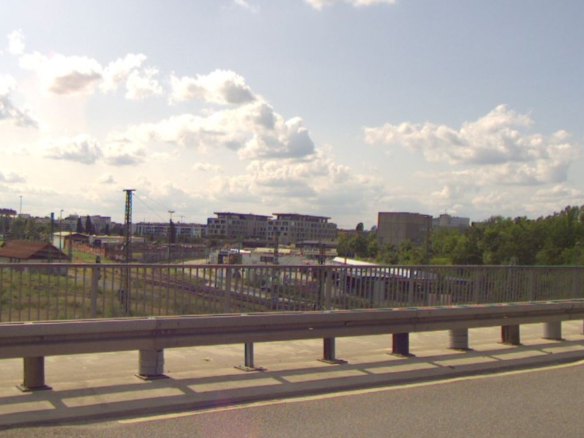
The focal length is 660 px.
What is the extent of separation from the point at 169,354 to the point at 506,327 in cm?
588

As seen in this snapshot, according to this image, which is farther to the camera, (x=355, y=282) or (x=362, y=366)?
(x=355, y=282)

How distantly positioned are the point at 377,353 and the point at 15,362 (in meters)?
4.79

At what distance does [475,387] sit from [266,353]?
247 centimetres

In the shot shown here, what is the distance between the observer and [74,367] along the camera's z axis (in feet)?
22.9

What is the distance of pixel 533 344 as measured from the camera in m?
11.2

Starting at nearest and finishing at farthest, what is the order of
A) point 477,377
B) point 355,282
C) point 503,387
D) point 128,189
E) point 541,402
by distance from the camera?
point 541,402 → point 503,387 → point 477,377 → point 355,282 → point 128,189

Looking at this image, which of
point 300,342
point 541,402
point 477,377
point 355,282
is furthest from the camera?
point 355,282

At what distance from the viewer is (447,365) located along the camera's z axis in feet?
29.7

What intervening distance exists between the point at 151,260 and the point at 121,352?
2343 millimetres

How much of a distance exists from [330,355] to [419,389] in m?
1.38

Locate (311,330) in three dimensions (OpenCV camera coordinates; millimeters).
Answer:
(205, 1296, 8134)

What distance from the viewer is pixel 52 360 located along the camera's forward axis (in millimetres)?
7148

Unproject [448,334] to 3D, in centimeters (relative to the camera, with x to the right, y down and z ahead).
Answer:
(226, 166, 1042)

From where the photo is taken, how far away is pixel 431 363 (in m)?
8.96

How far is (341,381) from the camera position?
7.71m

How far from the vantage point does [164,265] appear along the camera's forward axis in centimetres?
1019

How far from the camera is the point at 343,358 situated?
28.7ft

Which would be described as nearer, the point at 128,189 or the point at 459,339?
the point at 459,339

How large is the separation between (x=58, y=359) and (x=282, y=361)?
2.70 m

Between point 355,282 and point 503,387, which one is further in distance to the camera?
point 355,282

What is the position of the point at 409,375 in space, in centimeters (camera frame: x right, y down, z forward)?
(139, 184, 839)

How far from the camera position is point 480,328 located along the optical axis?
12.3m
